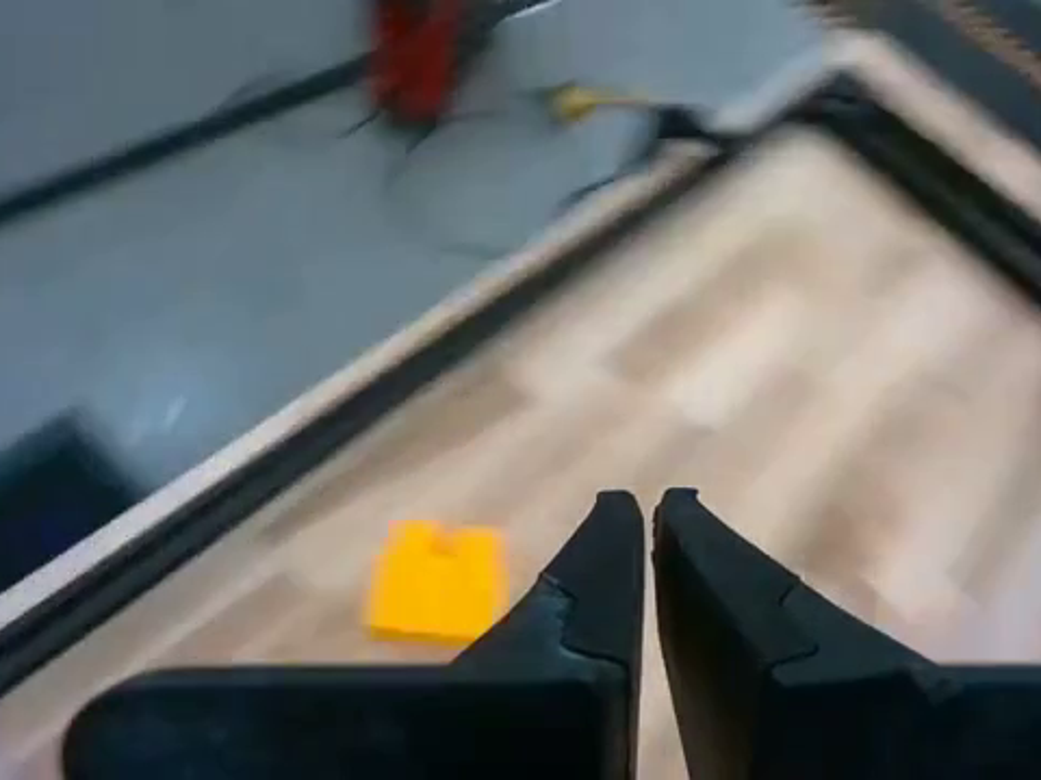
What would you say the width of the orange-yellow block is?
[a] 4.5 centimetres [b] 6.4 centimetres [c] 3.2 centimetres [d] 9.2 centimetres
[b] 6.4 centimetres
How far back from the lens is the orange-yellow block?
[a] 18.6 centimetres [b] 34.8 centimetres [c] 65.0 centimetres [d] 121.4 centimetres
[b] 34.8 centimetres
